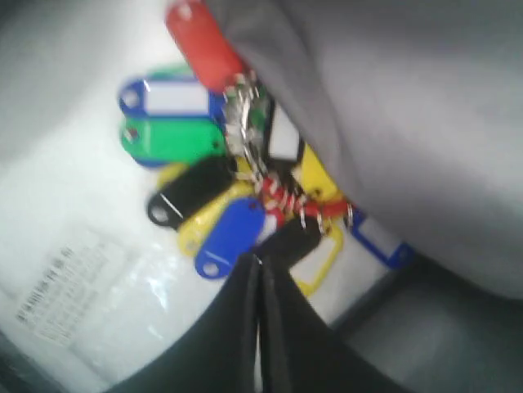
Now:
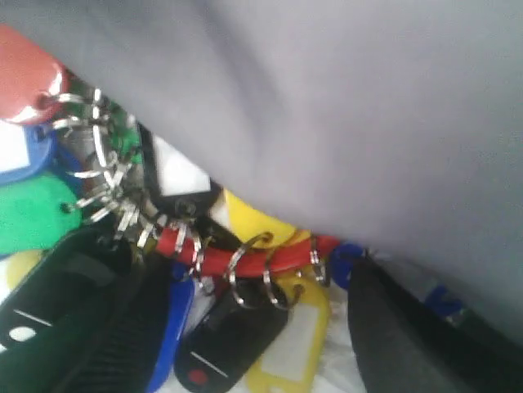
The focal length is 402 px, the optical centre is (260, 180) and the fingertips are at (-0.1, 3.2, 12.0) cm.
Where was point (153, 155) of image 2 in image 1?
[270, 131]
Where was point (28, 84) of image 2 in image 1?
[222, 68]
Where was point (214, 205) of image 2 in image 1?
[294, 167]
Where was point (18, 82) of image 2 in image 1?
[216, 65]
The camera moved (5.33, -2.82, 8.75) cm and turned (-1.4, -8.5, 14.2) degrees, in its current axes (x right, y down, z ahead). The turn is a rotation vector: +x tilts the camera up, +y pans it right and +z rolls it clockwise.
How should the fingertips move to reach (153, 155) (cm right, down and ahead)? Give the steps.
Same point in image 1: (270, 131)
Lens distortion: small
With the camera's turn undone = (270, 131) rotated by (1.4, 8.5, -14.2) degrees = (316, 112)
Disparity in x = 316 − 153 = 163 px
Pixels from centre = 316 − 260 = 56 px
Depth = (focal length × move right − pixels from centre × move ahead) ÷ disparity = (402 × 5.33 − 56 × 8.75) ÷ 163 = (2142.66 − 490) ÷ 163 = 1652.66 ÷ 163 = 10.1 cm
Right of the camera = (x − centre x) × depth ÷ focal length = (153 − 260) × 10.1 ÷ 402 = -2.7 cm
Down from the camera = (y − centre y) × depth ÷ focal length = (155 − 180) × 10.1 ÷ 402 = -0.6 cm
From the fingertips = (right, down, depth) − fingertips = (-2.7, -0.6, 10.1) − (-0.1, 3.2, 12.0) = (-2.6, -3.8, -1.9) cm
Between the fingers? no
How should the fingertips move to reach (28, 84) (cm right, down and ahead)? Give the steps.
Same point in image 1: (222, 68)
Lens distortion: small
With the camera's turn undone = (222, 68) rotated by (1.4, 8.5, -14.2) degrees = (254, 64)
Disparity in x = 254 − 28 = 226 px
Pixels from centre = 254 − 260 = -6 px
Depth = (focal length × move right − pixels from centre × move ahead) ÷ disparity = (402 × 5.33 − (-6) × 8.75) ÷ 226 = (2142.66 − (-52.5)) ÷ 226 = 2195.16 ÷ 226 = 9.7 cm
Right of the camera = (x − centre x) × depth ÷ focal length = (28 − 260) × 9.7 ÷ 402 = -5.6 cm
Down from the camera = (y − centre y) × depth ÷ focal length = (84 − 180) × 9.7 ÷ 402 = -2.3 cm
From the fingertips = (right, down, depth) − fingertips = (-5.6, -2.3, 9.7) − (-0.1, 3.2, 12.0) = (-5.5, -5.5, -2.3) cm
Between the fingers? no
